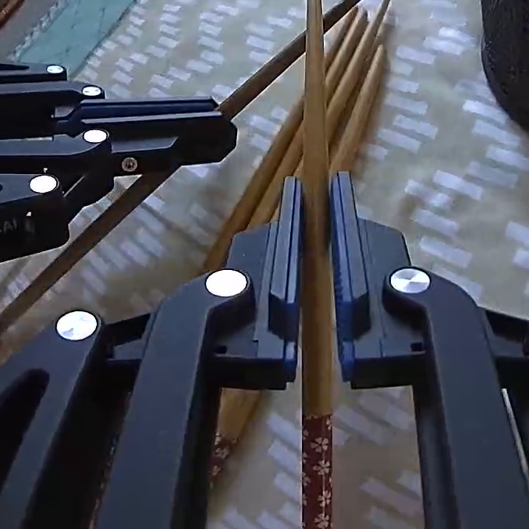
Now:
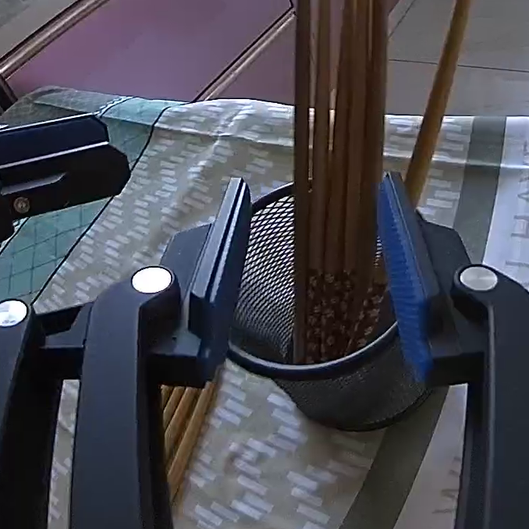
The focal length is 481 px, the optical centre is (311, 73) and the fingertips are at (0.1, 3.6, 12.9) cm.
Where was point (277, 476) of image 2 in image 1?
[488, 231]
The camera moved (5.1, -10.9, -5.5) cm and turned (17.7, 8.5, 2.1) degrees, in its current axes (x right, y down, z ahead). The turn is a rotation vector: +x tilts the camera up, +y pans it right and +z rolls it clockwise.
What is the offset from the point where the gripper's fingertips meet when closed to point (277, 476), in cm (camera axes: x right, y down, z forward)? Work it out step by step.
Match in image 1: (488, 231)
Lens distortion: too large to triangulate
Depth ≈ 16.7 cm
Right of the camera ≈ -1.6 cm
Down from the camera ≈ 19.0 cm
From the fingertips = (right, down, depth) − fingertips = (-1.6, 19.0, 16.7) − (0.1, 3.6, 12.9) = (-1.7, 15.4, 3.8) cm
Is that point where the fingertips would close? no
